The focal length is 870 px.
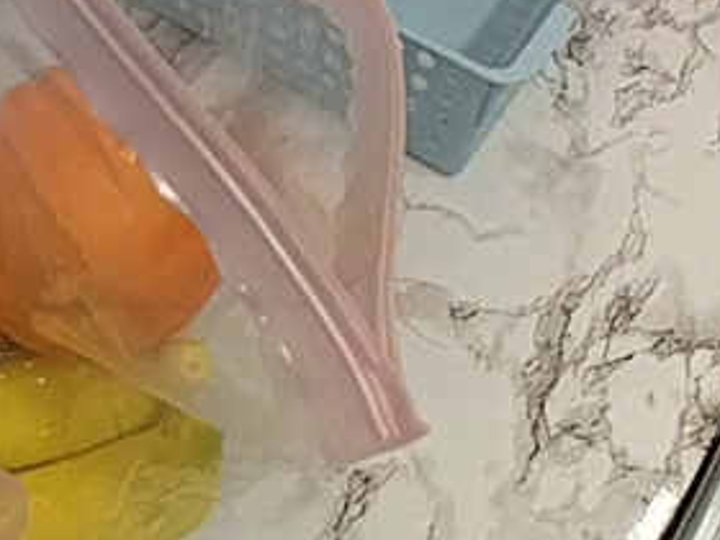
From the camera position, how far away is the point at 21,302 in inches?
8.07

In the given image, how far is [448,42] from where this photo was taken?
1.507 feet

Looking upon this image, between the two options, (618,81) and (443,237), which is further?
(618,81)

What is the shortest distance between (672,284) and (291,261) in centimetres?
28.8

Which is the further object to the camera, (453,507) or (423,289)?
(423,289)

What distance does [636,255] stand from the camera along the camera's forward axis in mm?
409

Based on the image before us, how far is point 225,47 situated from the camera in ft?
1.43

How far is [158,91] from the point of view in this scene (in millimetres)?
161

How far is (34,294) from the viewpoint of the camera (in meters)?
0.20

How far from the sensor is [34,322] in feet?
0.68

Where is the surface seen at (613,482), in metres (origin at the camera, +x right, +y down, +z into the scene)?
(0.108, 0.090, 0.353)

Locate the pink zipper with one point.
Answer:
(371, 173)

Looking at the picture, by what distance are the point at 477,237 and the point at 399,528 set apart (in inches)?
5.55

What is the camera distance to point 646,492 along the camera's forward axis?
35.1 centimetres

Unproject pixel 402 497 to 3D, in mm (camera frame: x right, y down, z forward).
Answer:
(18, 91, 339)

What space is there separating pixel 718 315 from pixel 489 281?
0.384 ft

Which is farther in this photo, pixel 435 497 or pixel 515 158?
pixel 515 158

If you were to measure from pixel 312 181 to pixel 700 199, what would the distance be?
0.666 ft
